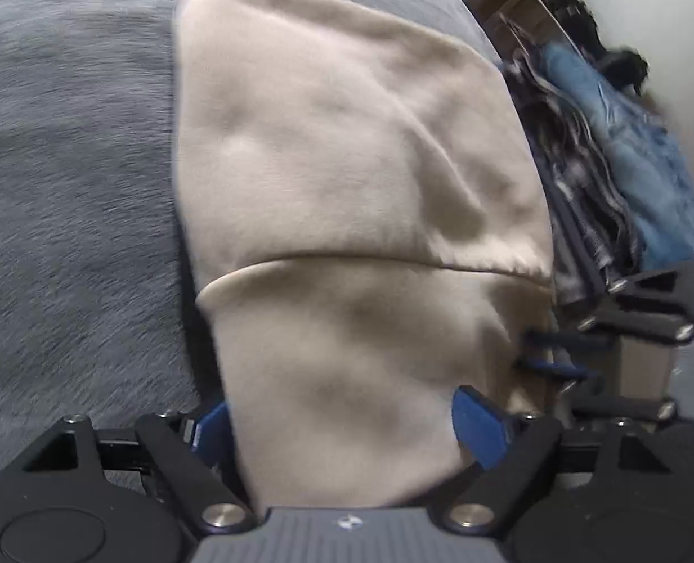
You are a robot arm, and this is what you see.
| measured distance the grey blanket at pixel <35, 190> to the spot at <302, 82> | 133 millimetres. |
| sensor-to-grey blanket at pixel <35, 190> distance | 152 millimetres. |
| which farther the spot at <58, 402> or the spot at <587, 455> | The spot at <58, 402>. |
